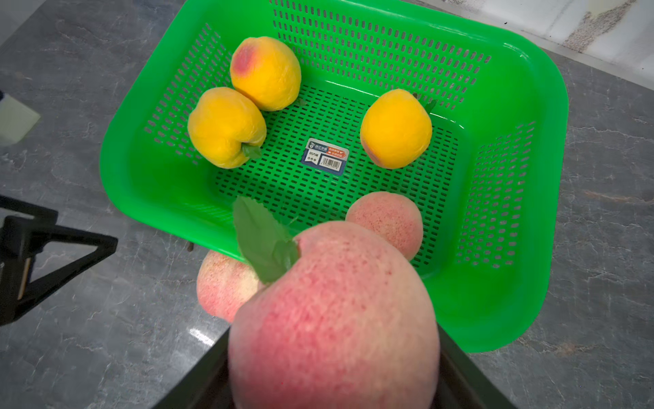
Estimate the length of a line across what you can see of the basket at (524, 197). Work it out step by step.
Physical size ≈ 38.4 cm
Edge pixels: (150, 57), (555, 218)
Size in pixels = √((555 - 150)² + (218 - 57)²) = 436 px
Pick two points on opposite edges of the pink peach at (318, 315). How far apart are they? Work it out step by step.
Physical size ≈ 6.0 cm
Edge pixels: (235, 315), (434, 315)
Size in pixels = 434 - 235 = 199 px
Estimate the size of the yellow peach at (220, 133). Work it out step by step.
Physical size ≈ 7.3 cm
Edge pixels: (203, 156), (248, 98)
Size in pixels = √((248 - 203)² + (156 - 98)²) = 73 px
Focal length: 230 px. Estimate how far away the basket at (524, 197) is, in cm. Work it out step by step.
Depth = focal length × physical size / size in pixels = 230 × 38.4 / 436 = 20.3 cm
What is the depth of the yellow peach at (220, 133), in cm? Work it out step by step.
Depth = focal length × physical size / size in pixels = 230 × 7.3 / 73 = 23.0 cm
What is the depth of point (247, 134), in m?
0.242
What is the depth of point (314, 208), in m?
0.282
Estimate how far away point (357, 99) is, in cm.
31.2
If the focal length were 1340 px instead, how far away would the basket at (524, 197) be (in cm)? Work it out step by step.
Depth = focal length × physical size / size in pixels = 1340 × 38.4 / 436 = 118.0 cm
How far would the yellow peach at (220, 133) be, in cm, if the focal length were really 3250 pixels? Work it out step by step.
Depth = focal length × physical size / size in pixels = 3250 × 7.3 / 73 = 325.0 cm
